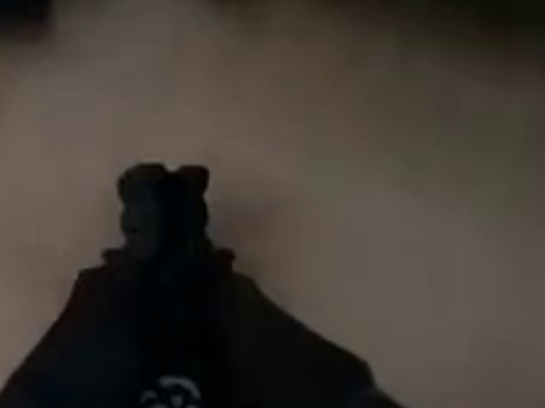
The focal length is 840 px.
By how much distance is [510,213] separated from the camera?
123mm

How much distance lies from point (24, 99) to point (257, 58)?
0.03 metres

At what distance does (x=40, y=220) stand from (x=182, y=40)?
3.3 centimetres

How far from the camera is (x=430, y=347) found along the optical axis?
4.69 inches

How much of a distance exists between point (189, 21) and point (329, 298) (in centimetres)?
4.4

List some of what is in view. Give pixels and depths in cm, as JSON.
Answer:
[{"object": "small black trinket", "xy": [161, 184], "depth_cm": 10.4}]

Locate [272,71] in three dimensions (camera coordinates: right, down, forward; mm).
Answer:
(-1, -19, 121)

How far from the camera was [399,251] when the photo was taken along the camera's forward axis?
0.12 meters

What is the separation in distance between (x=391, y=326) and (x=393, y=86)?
1.32 inches

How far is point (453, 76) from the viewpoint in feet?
0.41

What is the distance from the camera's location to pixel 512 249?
0.12m

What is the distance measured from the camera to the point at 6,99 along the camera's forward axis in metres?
0.11

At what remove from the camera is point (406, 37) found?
0.409ft

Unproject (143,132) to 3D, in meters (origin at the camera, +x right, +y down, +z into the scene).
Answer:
(-0.018, -0.010, 0.117)

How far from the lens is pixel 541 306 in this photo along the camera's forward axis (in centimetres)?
12.2
